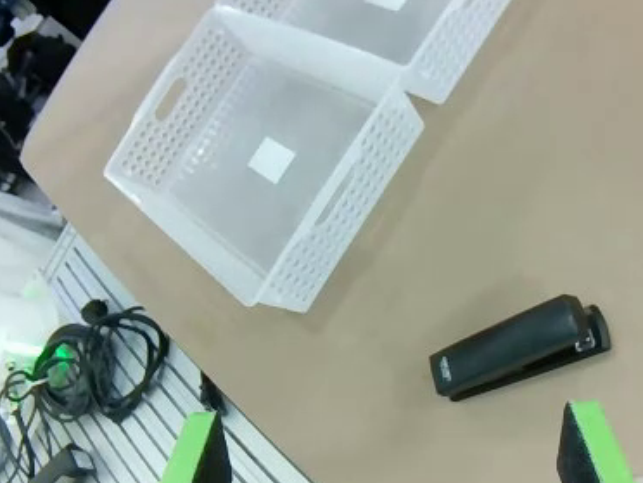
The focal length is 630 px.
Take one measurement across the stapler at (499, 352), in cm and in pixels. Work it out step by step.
Physical size ≈ 12.1 cm
Edge pixels: (432, 375), (602, 317)
Apparent size = √((602 − 432)² + (375 − 317)²) = 180 px
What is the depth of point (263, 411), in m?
0.518
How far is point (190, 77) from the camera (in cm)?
64.3
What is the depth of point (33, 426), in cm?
86.2
